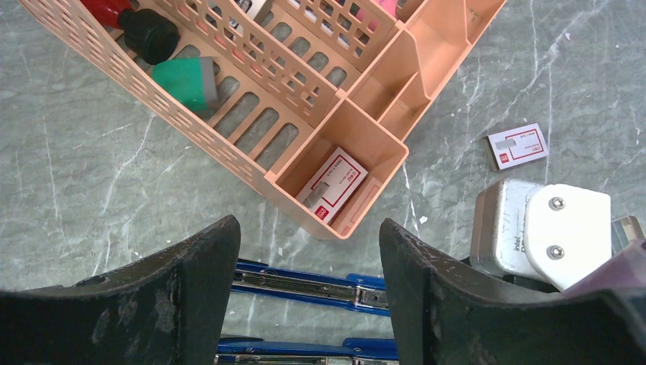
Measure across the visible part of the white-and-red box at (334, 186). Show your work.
True size ≈ 3.8 cm
Opposite edges: (316, 171), (348, 198)
Size in the image = √((348 − 316)² + (198 − 171)²) = 42 px
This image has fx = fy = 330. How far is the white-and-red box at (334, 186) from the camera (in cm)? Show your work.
Distance from the camera = focal length × true size / size in the image = 330 × 3.8 / 42 = 29.9 cm
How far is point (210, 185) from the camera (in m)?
0.294
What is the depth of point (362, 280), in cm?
29.1
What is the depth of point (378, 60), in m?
0.252
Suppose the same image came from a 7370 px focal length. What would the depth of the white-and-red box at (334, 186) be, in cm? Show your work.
Distance from the camera = focal length × true size / size in the image = 7370 × 3.8 / 42 = 666.8 cm
